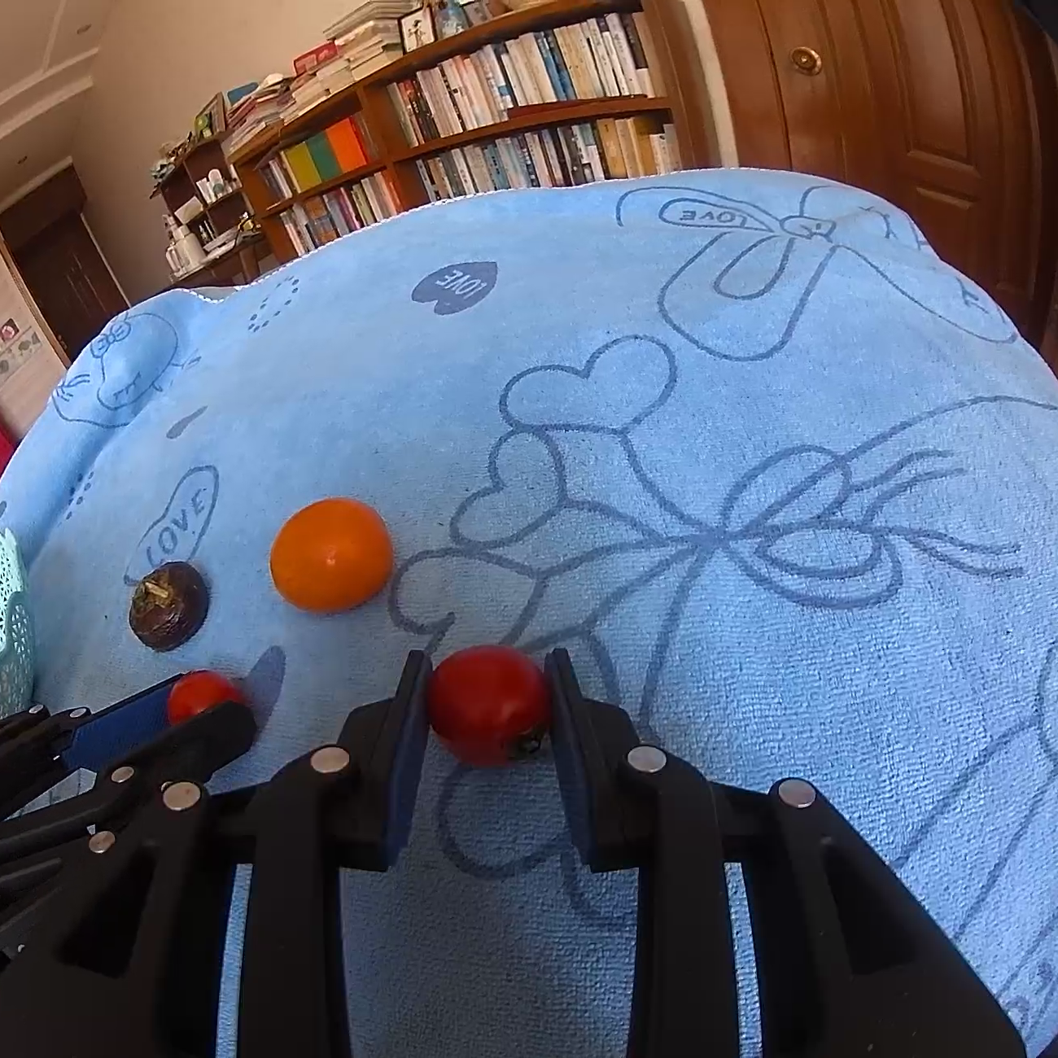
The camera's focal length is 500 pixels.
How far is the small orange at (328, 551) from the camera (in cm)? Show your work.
Actual size ≈ 3.6 cm
Endpoints: (315, 502), (345, 609)
Size in pixels = sqrt((345 - 315)^2 + (609 - 502)^2) = 111 px
Distance = focal length * actual size / size in pixels = 500 * 3.6 / 111 = 16.2 cm
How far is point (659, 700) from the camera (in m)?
0.12
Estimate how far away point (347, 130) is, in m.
1.14
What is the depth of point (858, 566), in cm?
11.7
